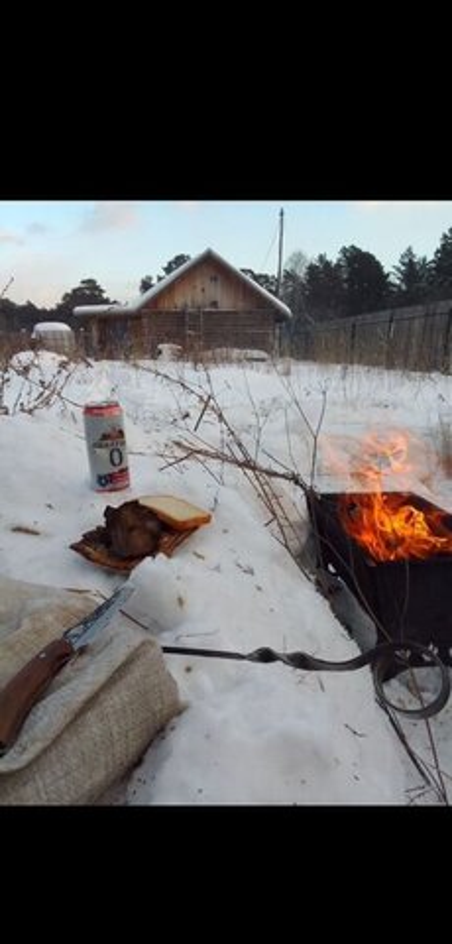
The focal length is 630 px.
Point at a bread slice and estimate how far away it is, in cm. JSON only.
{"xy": [175, 512], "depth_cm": 106.7}
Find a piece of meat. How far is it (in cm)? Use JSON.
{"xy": [132, 530], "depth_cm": 98.9}
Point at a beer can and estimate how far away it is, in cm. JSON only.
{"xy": [107, 445], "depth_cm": 116.4}
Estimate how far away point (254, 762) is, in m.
0.666
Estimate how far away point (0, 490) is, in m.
1.144
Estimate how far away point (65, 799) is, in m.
0.594
